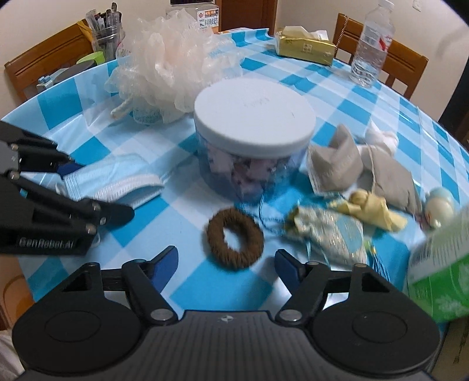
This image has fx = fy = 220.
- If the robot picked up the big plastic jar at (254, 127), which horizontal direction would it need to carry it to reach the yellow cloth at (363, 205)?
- Right.
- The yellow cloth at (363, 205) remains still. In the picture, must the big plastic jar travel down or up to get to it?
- Down.
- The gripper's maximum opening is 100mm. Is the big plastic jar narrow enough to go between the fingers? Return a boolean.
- True
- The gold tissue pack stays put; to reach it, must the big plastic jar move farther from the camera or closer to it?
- Farther.
